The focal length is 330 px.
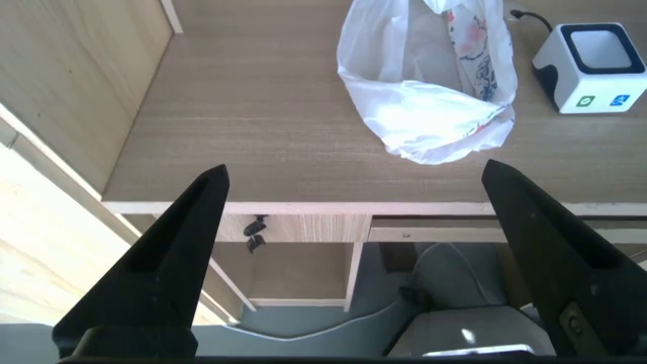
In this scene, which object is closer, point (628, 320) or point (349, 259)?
point (628, 320)

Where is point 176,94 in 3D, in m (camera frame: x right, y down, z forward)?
(-0.210, -0.135, 0.469)

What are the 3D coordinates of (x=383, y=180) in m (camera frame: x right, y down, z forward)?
(0.068, -0.012, 0.392)

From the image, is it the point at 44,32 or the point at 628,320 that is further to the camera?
the point at 44,32

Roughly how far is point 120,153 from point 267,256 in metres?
0.604

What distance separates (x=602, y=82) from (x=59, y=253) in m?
0.758

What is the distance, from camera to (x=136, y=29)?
447 millimetres

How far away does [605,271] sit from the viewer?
0.251 ft

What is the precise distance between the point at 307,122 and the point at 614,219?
42.9 cm

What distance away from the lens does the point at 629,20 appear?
587 mm

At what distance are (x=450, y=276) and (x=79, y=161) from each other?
979mm

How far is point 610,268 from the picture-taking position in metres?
0.078

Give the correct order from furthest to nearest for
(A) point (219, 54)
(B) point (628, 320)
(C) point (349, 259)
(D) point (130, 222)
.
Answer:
(C) point (349, 259)
(A) point (219, 54)
(D) point (130, 222)
(B) point (628, 320)

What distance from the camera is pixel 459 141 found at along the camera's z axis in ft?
1.241

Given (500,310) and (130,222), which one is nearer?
(130,222)

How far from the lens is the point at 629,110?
1.510ft

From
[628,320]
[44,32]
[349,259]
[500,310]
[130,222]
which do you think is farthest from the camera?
[500,310]

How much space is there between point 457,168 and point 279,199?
0.215m

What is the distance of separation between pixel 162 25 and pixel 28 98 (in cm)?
28.1

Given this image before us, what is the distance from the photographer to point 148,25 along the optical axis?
0.472 m

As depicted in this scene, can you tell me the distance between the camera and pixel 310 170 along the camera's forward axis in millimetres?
399

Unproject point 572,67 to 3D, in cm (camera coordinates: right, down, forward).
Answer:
(31.0, -15.5, 41.9)

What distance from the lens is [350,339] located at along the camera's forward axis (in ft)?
3.084
